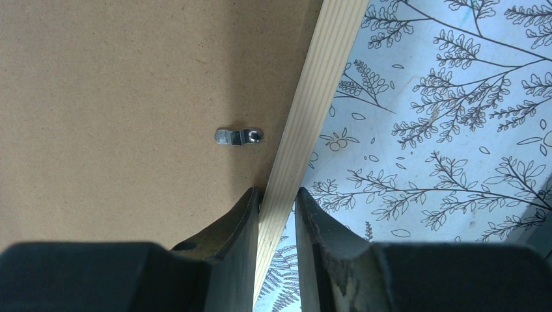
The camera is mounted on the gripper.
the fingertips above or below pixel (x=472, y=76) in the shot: Below
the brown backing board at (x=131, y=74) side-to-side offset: Left 69 millimeters
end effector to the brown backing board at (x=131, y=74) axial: 33 millimeters
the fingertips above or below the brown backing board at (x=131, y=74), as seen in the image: Below
